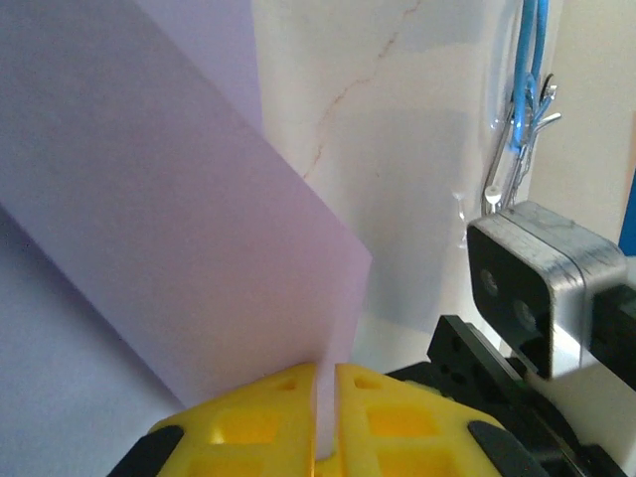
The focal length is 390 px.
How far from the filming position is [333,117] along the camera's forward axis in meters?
0.13

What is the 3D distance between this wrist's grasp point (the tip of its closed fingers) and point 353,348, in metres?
0.08

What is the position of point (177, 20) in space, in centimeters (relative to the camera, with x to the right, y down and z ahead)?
(-2.8, -4.3, 7.6)

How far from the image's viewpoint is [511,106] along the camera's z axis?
1.157 feet

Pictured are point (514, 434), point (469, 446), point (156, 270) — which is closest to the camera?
point (469, 446)

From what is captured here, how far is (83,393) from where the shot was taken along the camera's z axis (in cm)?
7.4

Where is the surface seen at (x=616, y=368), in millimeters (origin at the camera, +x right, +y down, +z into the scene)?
(81, 36, 106)

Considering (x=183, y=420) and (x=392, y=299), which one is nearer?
(x=183, y=420)

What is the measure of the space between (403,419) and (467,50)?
226mm

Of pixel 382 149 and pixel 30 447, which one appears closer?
pixel 30 447

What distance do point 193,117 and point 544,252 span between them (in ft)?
0.32

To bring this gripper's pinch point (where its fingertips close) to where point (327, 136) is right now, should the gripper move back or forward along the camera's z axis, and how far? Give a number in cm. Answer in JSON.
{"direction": "forward", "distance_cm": 3.2}

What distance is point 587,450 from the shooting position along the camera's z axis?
5.14 inches

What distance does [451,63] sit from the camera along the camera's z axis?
210mm

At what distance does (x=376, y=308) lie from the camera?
0.18 m

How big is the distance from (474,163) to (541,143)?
41.1cm

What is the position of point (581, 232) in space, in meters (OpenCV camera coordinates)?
(0.076, -0.002, 0.112)

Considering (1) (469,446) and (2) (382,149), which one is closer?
(1) (469,446)

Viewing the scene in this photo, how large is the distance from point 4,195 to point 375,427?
7.0 centimetres

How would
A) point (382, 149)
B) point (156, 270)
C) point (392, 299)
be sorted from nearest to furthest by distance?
point (156, 270), point (382, 149), point (392, 299)

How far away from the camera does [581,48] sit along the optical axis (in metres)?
0.58

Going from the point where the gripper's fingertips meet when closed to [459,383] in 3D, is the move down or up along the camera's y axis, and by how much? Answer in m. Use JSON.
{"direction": "down", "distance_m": 0.023}

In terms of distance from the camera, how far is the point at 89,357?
7.4 centimetres

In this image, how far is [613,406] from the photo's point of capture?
0.13m

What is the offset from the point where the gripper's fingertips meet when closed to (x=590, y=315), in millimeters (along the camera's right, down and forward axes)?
(71, -14, 9)

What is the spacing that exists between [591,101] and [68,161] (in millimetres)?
704

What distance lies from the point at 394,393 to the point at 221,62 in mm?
79
